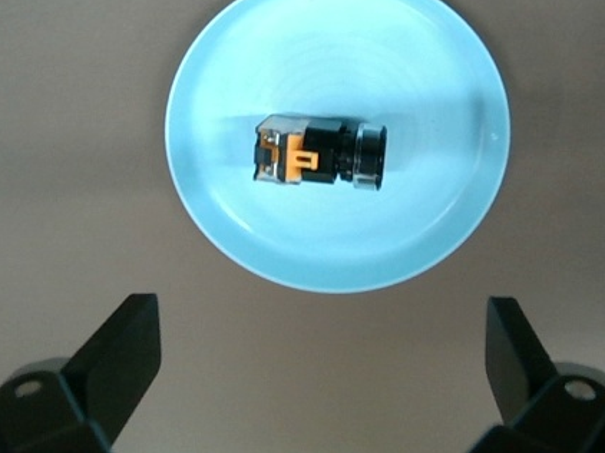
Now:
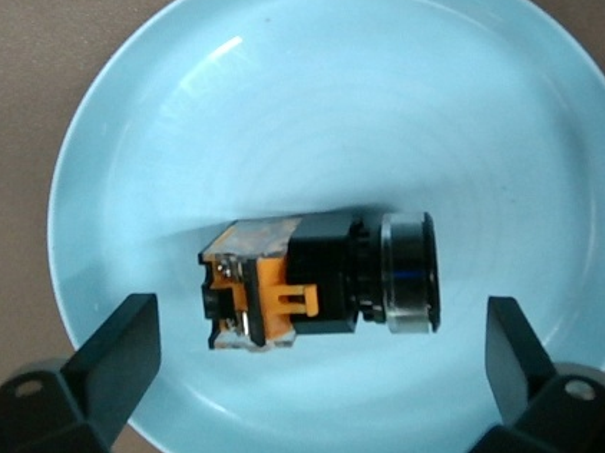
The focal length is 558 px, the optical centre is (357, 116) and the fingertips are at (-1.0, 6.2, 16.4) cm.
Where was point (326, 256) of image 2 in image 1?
[326, 139]
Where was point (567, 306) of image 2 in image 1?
[456, 197]
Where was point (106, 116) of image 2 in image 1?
[208, 44]
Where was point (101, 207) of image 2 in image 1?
[195, 94]
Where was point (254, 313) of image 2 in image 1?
[281, 163]
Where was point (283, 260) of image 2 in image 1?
[302, 137]
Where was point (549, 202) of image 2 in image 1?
[457, 134]
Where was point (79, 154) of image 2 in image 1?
[191, 63]
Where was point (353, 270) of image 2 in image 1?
[339, 149]
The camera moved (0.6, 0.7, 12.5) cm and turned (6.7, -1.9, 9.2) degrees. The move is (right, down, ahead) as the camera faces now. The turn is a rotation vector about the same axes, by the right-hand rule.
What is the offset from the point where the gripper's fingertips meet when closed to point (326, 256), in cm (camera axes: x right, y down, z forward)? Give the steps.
Match in image 1: (326, 139)
Lens distortion: small
Without the rotation = (326, 139) rotated by (-6.7, 1.9, -9.2) degrees = (354, 208)
Shift in y = 208 - 256 = -48 px
Pixels from centre = 208 - 116 = 92 px
Depth = (focal length × move down - pixels from centre × move ahead) / shift = (558 × 0.7 - 92 × 12.5) / (-48) = (390.6 - 1150) / (-48) = -759.4 / (-48) = 15.8 cm
Right of the camera = (x - centre x) × depth / focal length = (326 - 357) × 15.8 / 558 = -0.9 cm
Down from the camera = (y - centre y) × depth / focal length = (256 - 116) × 15.8 / 558 = 4.0 cm
Offset = (right, down, depth) - fingertips = (-0.9, 4.0, 15.8) - (-1.0, 6.2, 16.4) = (0.1, -2.2, -0.6) cm
If I closed now, would that point be between the fingertips? no
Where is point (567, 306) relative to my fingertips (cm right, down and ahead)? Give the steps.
Match in image 1: (456, 197)
Lens distortion: small
Without the rotation = (456, 197) rotated by (-6.7, 1.9, -9.2) degrees = (495, 247)
Shift in x = 495 - 567 = -72 px
Pixels from centre = 495 - 357 = 138 px
Depth = (focal length × move right - pixels from centre × move ahead) / shift = (558 × 0.6 - 138 × 12.5) / (-72) = (334.8 - 1725) / (-72) = -1390.2 / (-72) = 19.3 cm
Right of the camera = (x - centre x) × depth / focal length = (567 - 357) × 19.3 / 558 = 7.3 cm
Down from the camera = (y - centre y) × depth / focal length = (306 - 116) × 19.3 / 558 = 6.6 cm
Offset = (right, down, depth) - fingertips = (7.3, 6.6, 19.3) - (-1.0, 6.2, 16.4) = (8.3, 0.4, 2.9) cm
If I closed now, would that point be between the fingertips? no
